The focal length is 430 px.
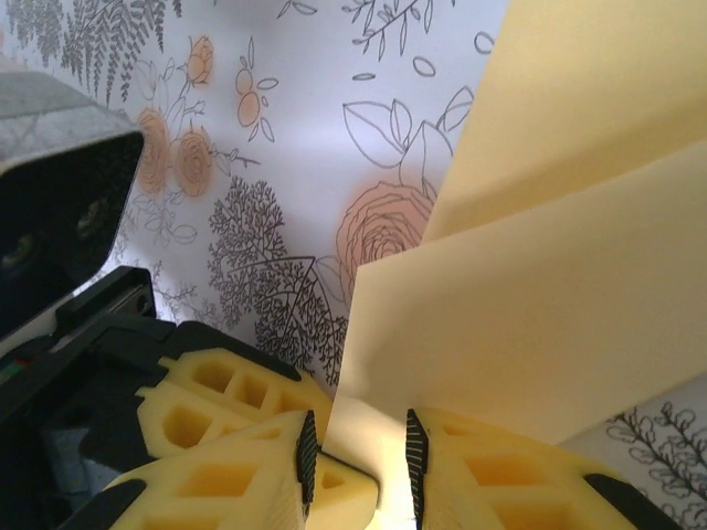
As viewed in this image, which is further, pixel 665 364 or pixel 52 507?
pixel 52 507

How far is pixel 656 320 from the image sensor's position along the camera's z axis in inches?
2.77

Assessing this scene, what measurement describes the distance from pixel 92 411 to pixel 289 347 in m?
0.062

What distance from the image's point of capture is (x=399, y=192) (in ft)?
0.367

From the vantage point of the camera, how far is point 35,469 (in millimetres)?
95

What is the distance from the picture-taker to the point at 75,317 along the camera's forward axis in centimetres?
12.5

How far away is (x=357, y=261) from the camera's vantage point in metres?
0.123

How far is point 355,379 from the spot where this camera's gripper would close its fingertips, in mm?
11

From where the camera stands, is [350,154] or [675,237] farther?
[350,154]

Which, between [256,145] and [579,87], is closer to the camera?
[579,87]

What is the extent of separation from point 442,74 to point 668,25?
1.72 inches

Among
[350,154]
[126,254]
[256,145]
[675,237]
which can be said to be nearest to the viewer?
[675,237]

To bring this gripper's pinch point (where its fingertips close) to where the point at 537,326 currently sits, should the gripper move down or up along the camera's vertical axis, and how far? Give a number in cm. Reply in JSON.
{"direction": "up", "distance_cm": 2.5}

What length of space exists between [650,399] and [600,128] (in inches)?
2.00

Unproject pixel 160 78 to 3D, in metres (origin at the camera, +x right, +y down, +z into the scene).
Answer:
(-0.087, -0.083, 0.190)

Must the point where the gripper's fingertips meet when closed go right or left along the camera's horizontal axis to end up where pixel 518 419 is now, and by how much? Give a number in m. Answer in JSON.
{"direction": "right", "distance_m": 0.030}

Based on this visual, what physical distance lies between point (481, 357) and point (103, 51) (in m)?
0.256

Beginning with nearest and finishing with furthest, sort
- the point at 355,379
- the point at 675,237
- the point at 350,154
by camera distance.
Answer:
the point at 675,237 < the point at 355,379 < the point at 350,154

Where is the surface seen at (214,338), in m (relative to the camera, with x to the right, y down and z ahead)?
(-0.042, 0.022, 0.127)

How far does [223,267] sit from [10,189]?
0.334 ft

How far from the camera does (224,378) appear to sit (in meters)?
0.122

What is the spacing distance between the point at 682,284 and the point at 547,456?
0.035m

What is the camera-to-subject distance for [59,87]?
0.086 meters

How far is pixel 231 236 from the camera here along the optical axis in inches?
6.46

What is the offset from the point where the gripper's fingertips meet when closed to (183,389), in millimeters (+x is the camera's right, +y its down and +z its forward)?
(-45, -4, 14)

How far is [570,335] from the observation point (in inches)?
2.92

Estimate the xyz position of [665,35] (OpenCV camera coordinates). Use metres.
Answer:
(0.052, -0.039, 0.072)
